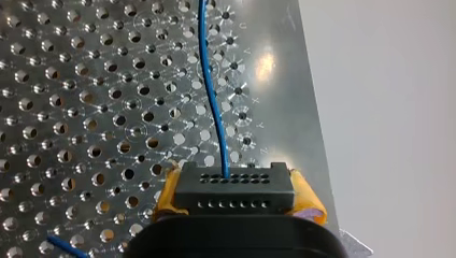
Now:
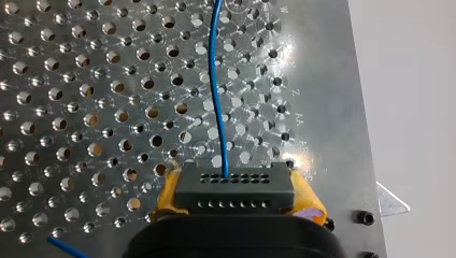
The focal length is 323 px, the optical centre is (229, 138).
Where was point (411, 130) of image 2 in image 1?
[372, 179]
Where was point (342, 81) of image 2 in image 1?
[307, 138]
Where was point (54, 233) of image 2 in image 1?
out of view
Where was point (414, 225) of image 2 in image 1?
out of view
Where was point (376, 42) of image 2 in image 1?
[338, 99]
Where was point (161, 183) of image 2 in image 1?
hidden
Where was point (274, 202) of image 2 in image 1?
on the gripper
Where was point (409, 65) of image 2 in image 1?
[368, 118]
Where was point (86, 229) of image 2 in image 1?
out of view
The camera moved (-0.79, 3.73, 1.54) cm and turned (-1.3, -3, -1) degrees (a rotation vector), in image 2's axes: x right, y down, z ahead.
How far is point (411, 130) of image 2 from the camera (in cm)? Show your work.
Match in image 1: (372, 179)
Lens distortion: small
Corrected for the turn = (372, 179) rotated by (1.3, 3, 1) degrees = (392, 175)
Shift in y = 175 - 130 = 45 px
Pixels from centre = 175 - 138 = 37 px
Depth = (focal length * move down - pixels from centre * move ahead) / shift = (323 * 3.73 - 37 * 1.54) / 45 = (1204.79 - 56.98) / 45 = 1147.81 / 45 = 25.5 cm
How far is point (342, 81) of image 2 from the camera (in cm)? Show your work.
Match in image 1: (307, 138)
Lens distortion: small
Corrected for the turn = (307, 138) rotated by (1.3, 3, 1) degrees = (325, 132)
Shift in y = 132 - 81 = 51 px
Pixels from centre = 132 - 138 = -6 px
Depth = (focal length * move down - pixels from centre * move ahead) / shift = (323 * 3.73 - (-6) * 1.54) / 51 = (1204.79 - (-9.24)) / 51 = 1214.03 / 51 = 23.8 cm
